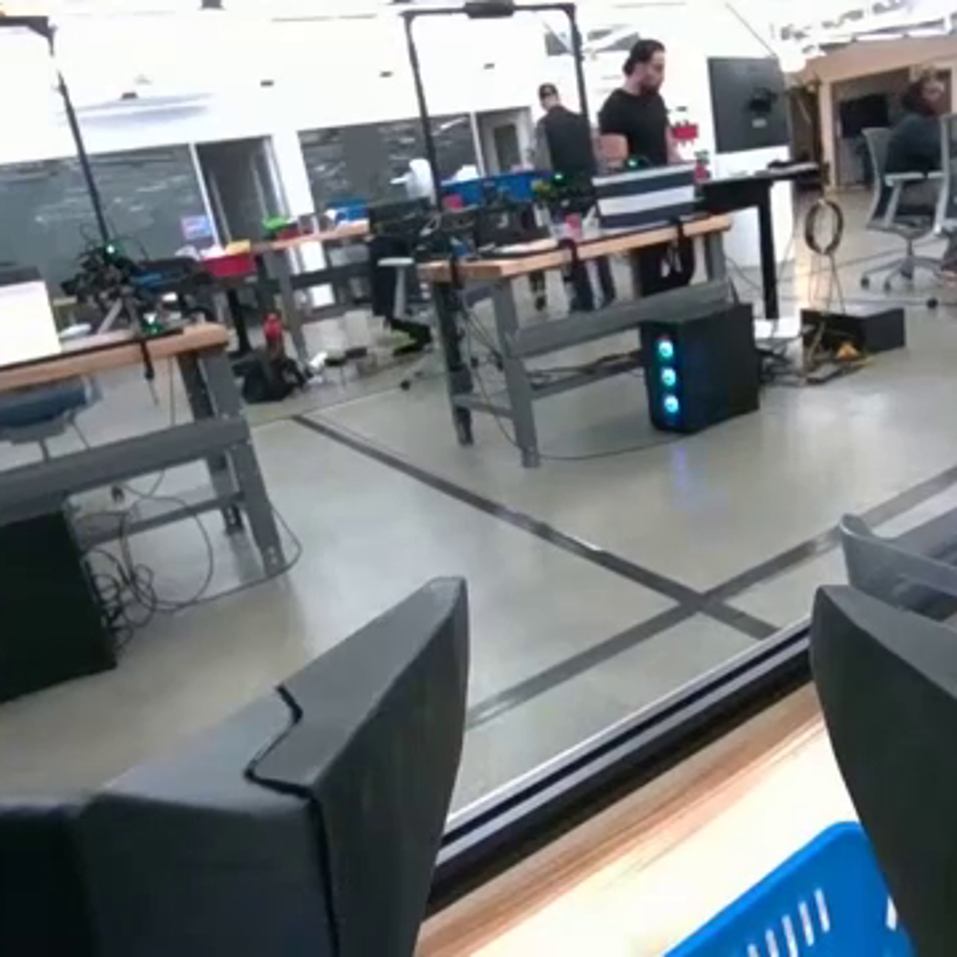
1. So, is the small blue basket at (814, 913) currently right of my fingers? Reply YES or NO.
YES
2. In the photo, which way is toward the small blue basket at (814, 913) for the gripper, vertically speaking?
down
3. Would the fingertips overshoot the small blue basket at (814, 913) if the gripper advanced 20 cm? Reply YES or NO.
YES
